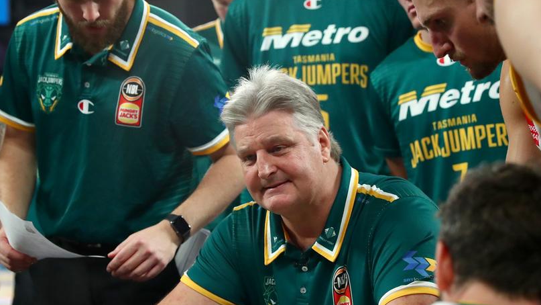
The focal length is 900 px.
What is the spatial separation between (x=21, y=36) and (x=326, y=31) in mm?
1310

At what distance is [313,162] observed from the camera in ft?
8.72

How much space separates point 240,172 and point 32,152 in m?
0.83

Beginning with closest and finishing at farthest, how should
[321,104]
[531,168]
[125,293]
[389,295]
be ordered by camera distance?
[531,168] < [389,295] < [125,293] < [321,104]

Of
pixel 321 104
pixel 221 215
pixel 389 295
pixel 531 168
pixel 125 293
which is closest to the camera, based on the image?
pixel 531 168

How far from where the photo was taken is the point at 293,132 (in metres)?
2.69

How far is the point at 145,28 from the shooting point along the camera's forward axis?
3.34m

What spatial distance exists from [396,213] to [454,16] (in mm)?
616

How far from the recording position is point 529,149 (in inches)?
102

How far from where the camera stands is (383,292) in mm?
2431

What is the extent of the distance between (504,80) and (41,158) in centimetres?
175

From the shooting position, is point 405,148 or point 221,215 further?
point 221,215

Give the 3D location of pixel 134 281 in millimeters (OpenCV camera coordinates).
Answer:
(-490, 462, 3250)

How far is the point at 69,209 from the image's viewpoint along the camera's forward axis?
3289mm

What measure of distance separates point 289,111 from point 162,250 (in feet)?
2.10

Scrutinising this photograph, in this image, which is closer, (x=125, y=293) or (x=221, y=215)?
(x=125, y=293)

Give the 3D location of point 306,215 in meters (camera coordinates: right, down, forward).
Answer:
(0.11, 0.19, 2.66)

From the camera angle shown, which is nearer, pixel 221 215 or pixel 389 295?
pixel 389 295

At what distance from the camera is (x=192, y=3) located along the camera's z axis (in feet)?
43.9

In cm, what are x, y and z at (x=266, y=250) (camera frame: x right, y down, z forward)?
(-1, 29, 270)

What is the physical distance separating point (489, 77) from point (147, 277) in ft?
4.85

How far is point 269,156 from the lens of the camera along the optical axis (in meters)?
2.68

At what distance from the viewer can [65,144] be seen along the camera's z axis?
3369 mm
